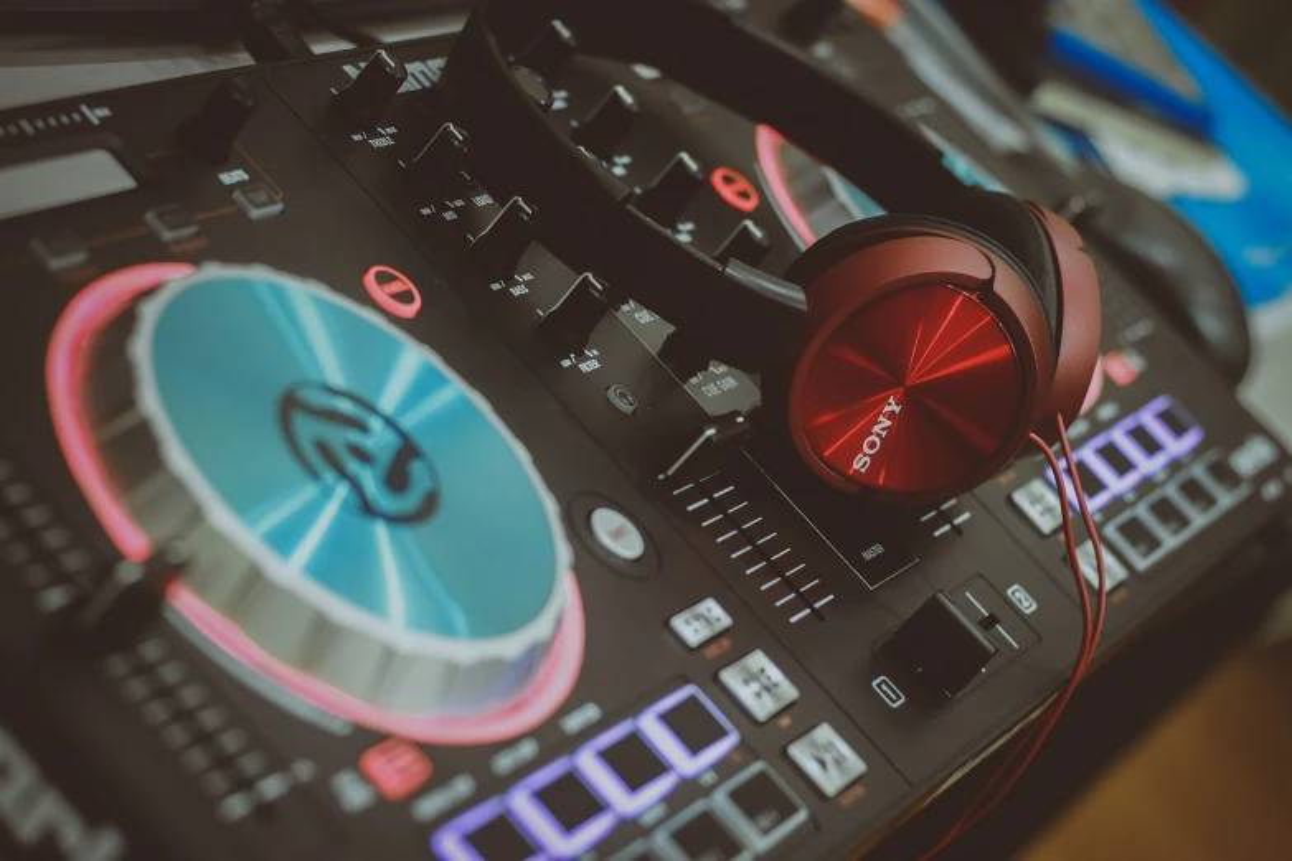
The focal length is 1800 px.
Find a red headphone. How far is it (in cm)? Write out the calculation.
Location: (939, 347)
Edge pixels: (797, 446), (1081, 244)
Size in the image = sqrt((1081 - 797)**2 + (446 - 244)**2) = 349 px
True size ~ 9.6 cm
Distance = focal length * true size / size in the image = 1800 * 9.6 / 349 = 49.5 cm
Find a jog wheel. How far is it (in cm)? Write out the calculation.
Location: (334, 503)
Edge pixels: (91, 286), (551, 706)
Size in the image = sqrt((551 - 91)**2 + (706 - 286)**2) = 623 px
True size ~ 14.1 cm
Distance = focal length * true size / size in the image = 1800 * 14.1 / 623 = 40.7 cm
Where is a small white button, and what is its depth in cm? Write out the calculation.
Location: (827, 761)
Edge pixels: (799, 739), (855, 781)
Size in the image = sqrt((855 - 799)**2 + (781 - 739)**2) = 70 px
True size ~ 1.7 cm
Distance = focal length * true size / size in the image = 1800 * 1.7 / 70 = 43.7 cm
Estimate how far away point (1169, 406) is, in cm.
65.7
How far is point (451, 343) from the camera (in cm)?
46.6
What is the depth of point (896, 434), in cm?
50.2
